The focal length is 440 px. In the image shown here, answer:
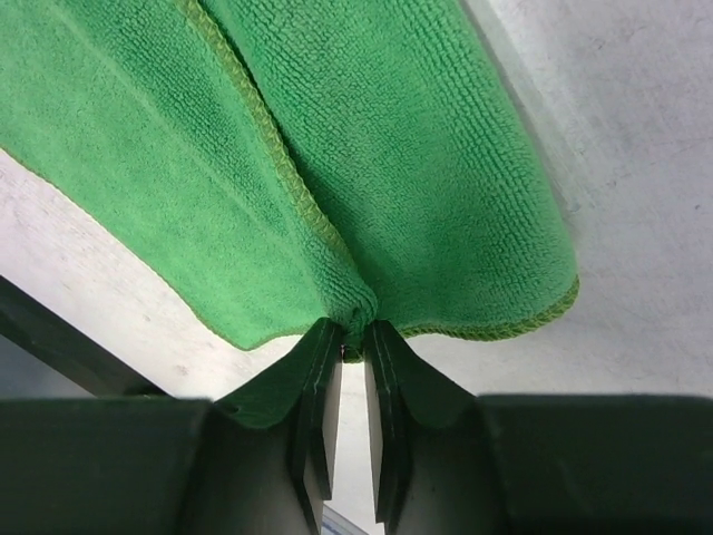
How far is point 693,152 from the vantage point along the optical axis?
3.64 inches

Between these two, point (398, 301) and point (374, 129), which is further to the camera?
point (398, 301)

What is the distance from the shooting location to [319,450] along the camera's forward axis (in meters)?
0.079

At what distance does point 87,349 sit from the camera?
0.330m

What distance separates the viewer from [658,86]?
8.6cm

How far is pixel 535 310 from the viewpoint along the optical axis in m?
0.132

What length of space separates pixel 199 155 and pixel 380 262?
6.7 centimetres

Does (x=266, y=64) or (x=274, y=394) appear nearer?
(x=274, y=394)

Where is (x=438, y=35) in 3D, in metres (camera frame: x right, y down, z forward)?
(0.017, -0.051, 0.091)

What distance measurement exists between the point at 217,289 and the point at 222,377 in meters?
0.098

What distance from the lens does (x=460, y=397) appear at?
0.080 metres

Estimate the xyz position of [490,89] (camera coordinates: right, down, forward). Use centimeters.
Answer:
(2.9, -4.1, 9.6)

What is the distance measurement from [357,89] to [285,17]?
0.90 inches

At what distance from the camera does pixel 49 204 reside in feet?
0.659

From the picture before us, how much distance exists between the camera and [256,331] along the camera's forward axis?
211 millimetres

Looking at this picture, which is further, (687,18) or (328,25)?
(328,25)

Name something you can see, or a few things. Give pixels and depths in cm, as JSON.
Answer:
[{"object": "cloth", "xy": [334, 134], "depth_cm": 11.9}]

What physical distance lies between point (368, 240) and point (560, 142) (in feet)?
0.206
